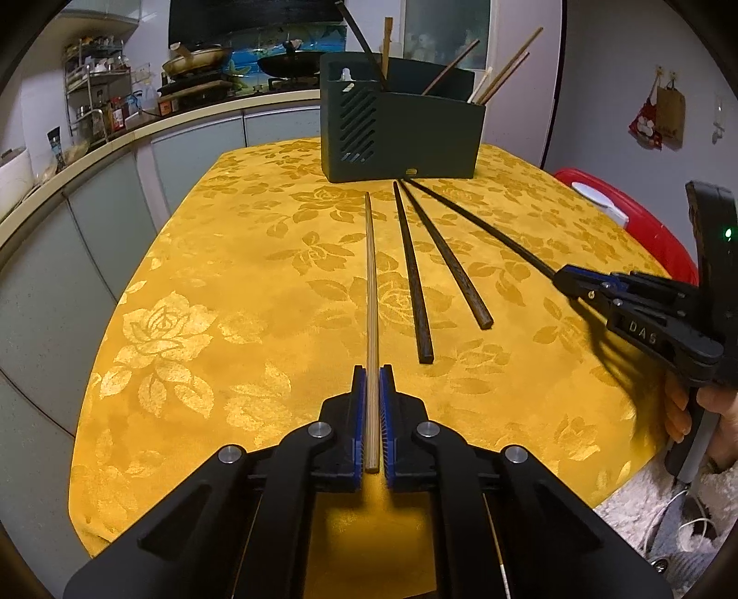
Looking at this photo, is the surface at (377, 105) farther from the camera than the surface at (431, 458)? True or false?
true
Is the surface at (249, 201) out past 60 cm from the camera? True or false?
false
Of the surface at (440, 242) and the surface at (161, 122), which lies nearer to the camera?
the surface at (440, 242)
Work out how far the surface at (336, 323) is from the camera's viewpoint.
approx. 15.9 cm
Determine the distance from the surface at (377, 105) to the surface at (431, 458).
approx. 32.5 cm
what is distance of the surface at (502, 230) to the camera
approx. 25.2 cm
